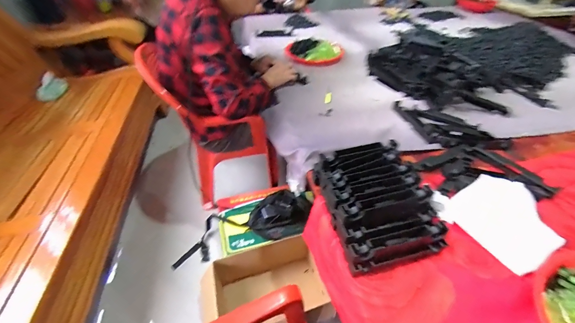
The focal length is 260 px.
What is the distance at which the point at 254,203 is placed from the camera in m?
1.17

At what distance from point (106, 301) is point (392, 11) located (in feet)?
7.92

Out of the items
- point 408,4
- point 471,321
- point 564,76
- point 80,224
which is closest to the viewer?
point 471,321

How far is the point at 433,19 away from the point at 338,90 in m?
1.38

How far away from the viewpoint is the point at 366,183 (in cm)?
54.2

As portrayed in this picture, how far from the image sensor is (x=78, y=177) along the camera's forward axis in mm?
969

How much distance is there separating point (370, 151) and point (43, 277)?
3.441 ft

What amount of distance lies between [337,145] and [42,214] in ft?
3.32

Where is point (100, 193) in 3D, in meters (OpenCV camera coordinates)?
(-0.683, 0.118, 0.954)

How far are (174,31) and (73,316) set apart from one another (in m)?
0.92

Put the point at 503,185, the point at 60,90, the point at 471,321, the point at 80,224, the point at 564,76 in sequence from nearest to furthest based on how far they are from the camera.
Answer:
the point at 471,321, the point at 503,185, the point at 80,224, the point at 564,76, the point at 60,90

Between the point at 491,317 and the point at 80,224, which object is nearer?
the point at 491,317

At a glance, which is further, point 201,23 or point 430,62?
point 430,62

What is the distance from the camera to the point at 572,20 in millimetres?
1498

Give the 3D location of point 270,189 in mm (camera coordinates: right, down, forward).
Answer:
(-76, 128, 1199)

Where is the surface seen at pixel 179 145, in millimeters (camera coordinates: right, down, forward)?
(-665, -100, 1611)

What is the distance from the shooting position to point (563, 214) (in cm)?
59.1

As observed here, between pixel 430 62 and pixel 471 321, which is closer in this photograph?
pixel 471 321

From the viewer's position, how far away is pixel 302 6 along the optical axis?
5.887 ft

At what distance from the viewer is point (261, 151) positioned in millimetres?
1065

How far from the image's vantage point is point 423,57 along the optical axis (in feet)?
3.12

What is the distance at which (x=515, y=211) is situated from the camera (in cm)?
50.9

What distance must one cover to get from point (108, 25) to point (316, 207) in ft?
5.43
